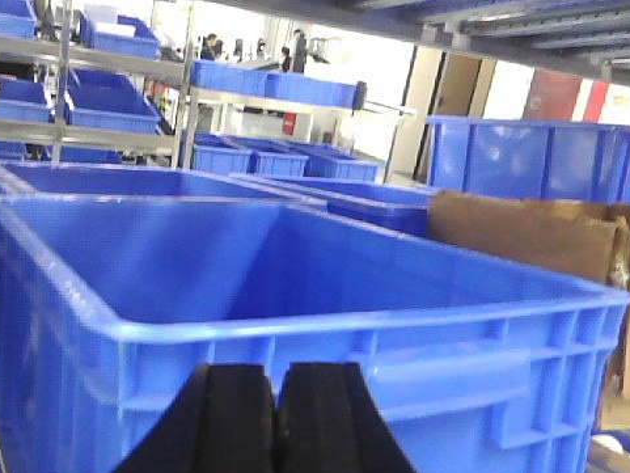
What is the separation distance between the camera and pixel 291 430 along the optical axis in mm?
99

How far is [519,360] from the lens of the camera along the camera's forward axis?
345 millimetres

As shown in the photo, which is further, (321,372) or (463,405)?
(463,405)

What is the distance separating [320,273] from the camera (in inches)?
26.06

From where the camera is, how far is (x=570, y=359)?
392 mm

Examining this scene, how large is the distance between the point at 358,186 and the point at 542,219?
0.681 m

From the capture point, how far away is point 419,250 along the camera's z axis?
54.5cm

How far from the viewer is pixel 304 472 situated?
0.089 meters

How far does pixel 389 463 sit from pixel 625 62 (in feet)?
5.926

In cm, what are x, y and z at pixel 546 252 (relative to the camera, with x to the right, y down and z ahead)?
(23.7, 1.6, 68.9)

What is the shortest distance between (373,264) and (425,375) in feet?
0.946

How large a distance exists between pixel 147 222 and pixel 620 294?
432 millimetres

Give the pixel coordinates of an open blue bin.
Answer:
(294,316)

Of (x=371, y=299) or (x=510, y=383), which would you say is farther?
(x=371, y=299)

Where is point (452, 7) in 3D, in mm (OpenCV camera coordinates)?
(248, -416, 1190)

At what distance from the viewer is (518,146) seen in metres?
1.292

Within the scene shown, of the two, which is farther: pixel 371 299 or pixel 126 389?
pixel 371 299

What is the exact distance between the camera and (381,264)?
22.94 inches
